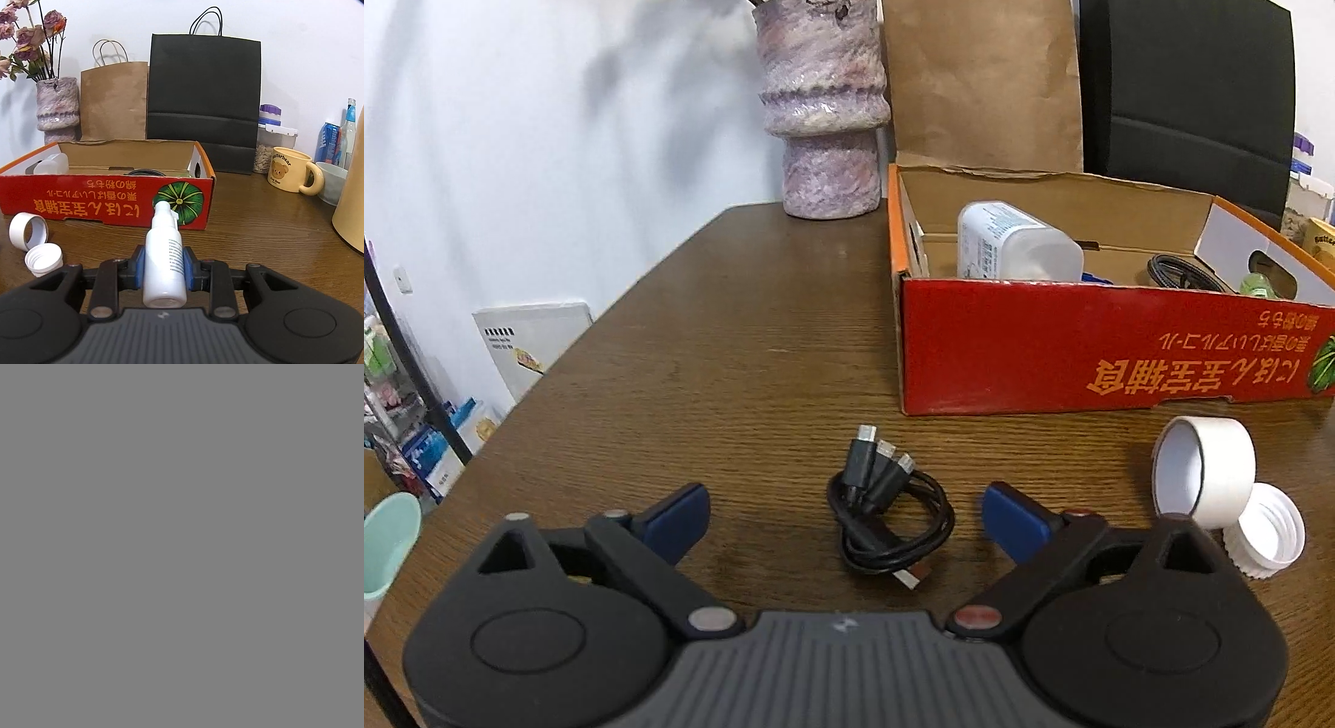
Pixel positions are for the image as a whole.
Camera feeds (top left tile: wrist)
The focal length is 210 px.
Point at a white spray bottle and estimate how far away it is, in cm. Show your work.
Position in the image: (165, 251)
Endpoints: (144, 254), (182, 254)
Span in the image = 182 - 144 = 38 px
Physical span ≈ 2.3 cm
Distance from the camera = focal length · physical span / span in the image = 210 · 2.3 / 38 = 12.7 cm
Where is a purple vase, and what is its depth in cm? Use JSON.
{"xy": [58, 108], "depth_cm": 47.0}
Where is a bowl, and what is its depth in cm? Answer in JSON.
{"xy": [332, 182], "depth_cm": 31.3}
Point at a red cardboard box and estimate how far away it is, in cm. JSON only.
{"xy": [105, 201], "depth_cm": 24.6}
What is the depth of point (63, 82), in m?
0.448
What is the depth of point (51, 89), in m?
0.439
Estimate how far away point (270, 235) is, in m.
0.254
